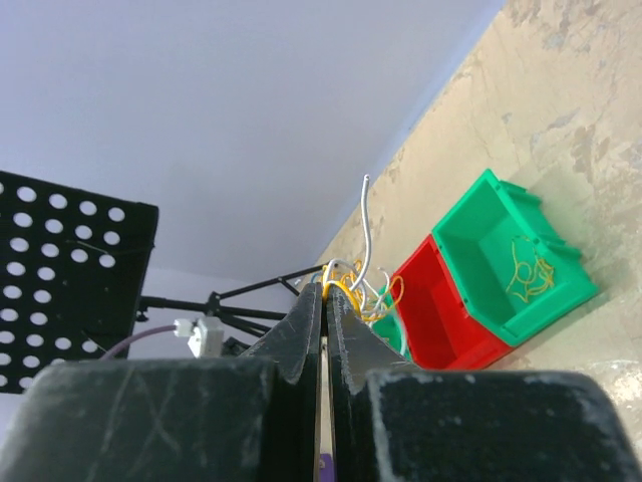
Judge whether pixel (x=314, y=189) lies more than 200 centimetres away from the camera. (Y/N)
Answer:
N
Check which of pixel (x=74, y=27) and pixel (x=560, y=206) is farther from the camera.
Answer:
Pixel (x=74, y=27)
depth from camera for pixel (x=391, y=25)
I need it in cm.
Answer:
Approx. 66.9 centimetres
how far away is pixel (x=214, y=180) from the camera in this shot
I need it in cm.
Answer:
Approx. 88.8 centimetres
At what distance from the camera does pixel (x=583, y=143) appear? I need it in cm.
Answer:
Approx. 46.6 centimetres
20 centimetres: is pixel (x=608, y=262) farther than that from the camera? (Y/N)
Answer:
Y
